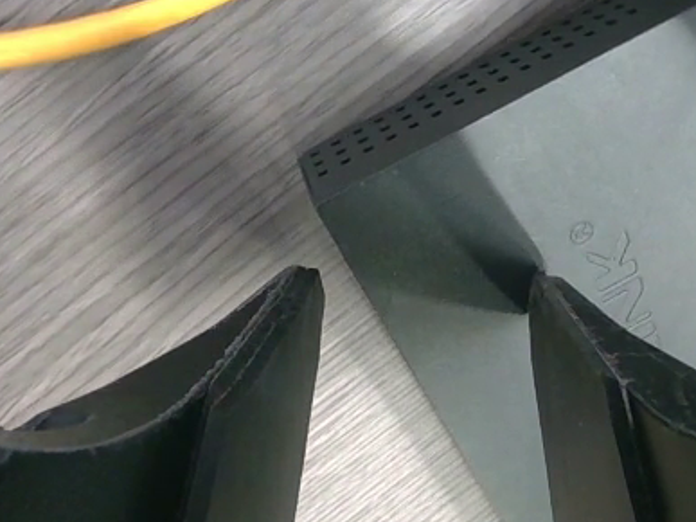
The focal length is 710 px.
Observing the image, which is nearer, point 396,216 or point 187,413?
point 187,413

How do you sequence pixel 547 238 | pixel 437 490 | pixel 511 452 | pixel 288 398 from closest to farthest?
pixel 288 398, pixel 547 238, pixel 511 452, pixel 437 490

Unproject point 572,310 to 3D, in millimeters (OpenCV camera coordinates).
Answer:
(37, 8, 115)

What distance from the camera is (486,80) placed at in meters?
0.138

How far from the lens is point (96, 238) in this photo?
0.488 feet

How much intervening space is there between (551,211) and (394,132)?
3.5 cm

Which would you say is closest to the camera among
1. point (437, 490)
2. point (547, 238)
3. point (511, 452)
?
point (547, 238)

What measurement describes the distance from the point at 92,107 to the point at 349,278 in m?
0.066

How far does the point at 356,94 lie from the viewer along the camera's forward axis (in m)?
0.145

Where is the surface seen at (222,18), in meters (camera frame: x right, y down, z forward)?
(-0.023, -0.045, 0.133)

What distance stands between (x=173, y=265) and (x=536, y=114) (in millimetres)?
82

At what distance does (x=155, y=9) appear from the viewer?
126 mm

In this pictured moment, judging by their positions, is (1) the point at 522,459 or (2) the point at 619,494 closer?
(2) the point at 619,494

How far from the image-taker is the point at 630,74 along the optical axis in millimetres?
128

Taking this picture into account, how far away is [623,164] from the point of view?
13.7 centimetres

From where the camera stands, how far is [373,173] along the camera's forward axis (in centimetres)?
13.1

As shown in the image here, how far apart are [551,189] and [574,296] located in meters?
0.024

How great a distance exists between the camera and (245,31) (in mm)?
134

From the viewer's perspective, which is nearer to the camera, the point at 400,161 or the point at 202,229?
the point at 400,161

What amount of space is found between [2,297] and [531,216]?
107 millimetres

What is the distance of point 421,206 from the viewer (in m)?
0.135

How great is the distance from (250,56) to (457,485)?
5.45 inches

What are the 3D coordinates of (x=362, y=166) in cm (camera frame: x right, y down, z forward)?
(0.3, -1.8, 13.5)
